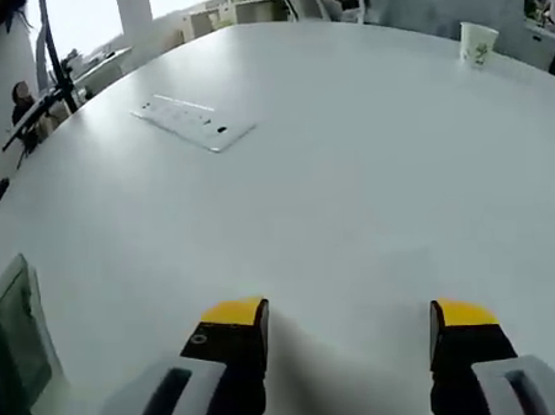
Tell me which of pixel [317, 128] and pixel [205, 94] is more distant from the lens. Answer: Pixel [205, 94] is more distant.
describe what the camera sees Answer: A wide white tabletop with a flat white piece with dark holes and a paper cup towards the back, and two black gripper fingers with yellow tips in front.
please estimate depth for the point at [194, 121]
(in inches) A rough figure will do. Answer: 12 inches.
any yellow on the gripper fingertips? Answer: Yes, both tips.
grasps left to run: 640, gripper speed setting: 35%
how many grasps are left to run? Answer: There are 640 grasps left to run.
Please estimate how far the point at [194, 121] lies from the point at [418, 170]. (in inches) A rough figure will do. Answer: It comes to 10 inches.
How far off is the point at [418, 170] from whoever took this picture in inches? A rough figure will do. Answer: That's 7 inches.
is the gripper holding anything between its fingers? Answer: No, nothing between them.
